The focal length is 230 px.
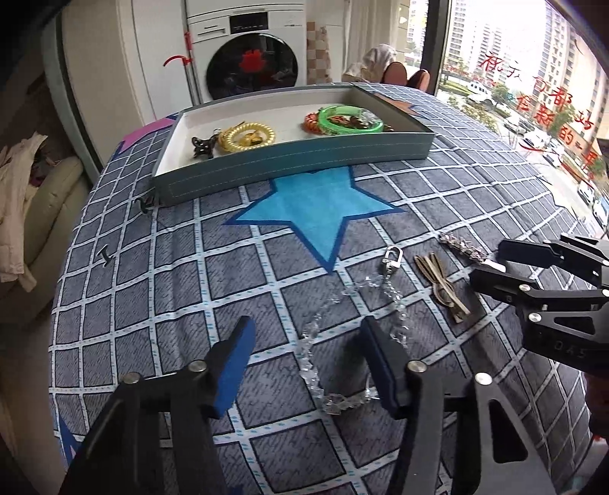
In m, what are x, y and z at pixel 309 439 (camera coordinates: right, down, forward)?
(0.001, 0.088, 0.091)

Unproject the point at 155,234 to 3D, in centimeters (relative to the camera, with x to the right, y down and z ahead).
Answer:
(-12.9, -2.2, 16.8)

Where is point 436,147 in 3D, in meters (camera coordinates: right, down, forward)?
(0.174, -0.152, 0.257)

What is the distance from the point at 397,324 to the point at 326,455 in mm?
83

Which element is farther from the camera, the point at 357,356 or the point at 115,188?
the point at 115,188

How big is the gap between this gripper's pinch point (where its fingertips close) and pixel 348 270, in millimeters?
43

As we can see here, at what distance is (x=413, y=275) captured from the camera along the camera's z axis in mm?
145

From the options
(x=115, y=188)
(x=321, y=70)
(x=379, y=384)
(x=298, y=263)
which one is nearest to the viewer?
(x=379, y=384)

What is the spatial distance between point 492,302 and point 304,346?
0.14 metres

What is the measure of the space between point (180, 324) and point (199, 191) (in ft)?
0.39

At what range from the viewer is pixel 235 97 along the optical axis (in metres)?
0.29

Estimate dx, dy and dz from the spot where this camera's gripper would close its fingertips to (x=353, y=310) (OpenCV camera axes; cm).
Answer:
(2.7, -0.6, 0.2)

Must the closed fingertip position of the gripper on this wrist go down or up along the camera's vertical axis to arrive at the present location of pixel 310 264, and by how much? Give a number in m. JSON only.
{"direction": "up", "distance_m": 0.032}

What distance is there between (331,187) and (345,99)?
26.1cm

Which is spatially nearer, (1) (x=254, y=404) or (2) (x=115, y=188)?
(1) (x=254, y=404)

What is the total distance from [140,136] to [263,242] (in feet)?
1.32

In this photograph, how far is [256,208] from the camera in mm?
181

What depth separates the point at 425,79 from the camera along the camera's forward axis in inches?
27.48

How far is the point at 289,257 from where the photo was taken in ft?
0.50

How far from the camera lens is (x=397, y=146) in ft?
0.69

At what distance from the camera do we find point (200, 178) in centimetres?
17.7

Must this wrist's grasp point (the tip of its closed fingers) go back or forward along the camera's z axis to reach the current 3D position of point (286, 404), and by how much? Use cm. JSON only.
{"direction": "back", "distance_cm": 2.9}

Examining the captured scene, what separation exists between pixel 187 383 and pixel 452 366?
0.14 metres

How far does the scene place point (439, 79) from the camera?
2.611ft

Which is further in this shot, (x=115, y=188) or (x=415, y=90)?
(x=415, y=90)

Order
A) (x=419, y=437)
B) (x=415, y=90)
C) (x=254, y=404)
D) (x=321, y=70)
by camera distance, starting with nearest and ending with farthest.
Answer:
(x=419, y=437) < (x=254, y=404) < (x=415, y=90) < (x=321, y=70)

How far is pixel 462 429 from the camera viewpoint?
50 millimetres
